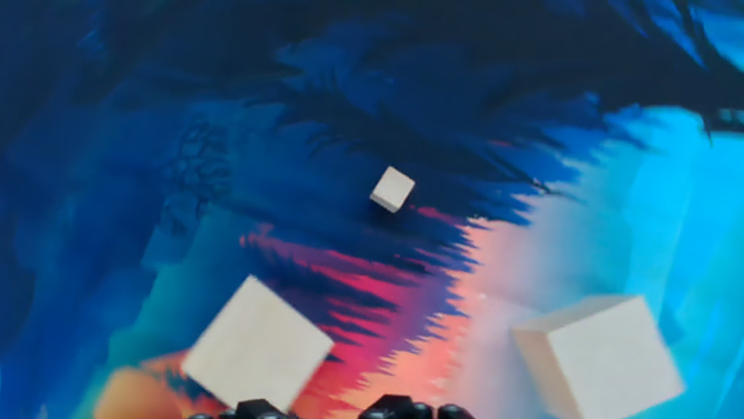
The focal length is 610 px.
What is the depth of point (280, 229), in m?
0.392
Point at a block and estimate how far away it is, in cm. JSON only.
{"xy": [593, 348], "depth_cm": 33.4}
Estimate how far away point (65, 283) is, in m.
0.385
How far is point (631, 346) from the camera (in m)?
0.335
